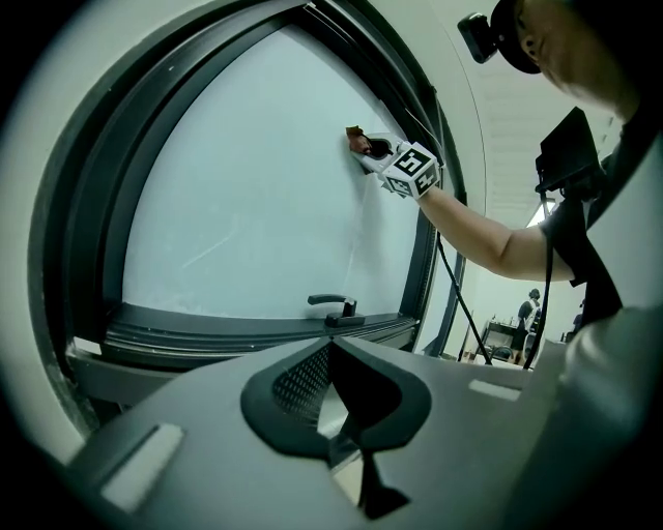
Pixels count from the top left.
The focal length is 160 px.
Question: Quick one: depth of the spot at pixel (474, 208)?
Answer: Roughly 221.0 cm.

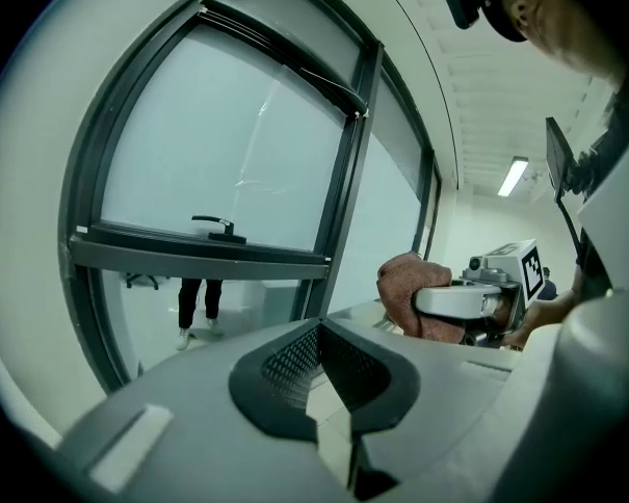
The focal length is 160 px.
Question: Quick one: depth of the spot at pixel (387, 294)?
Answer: Roughly 17.3 cm.

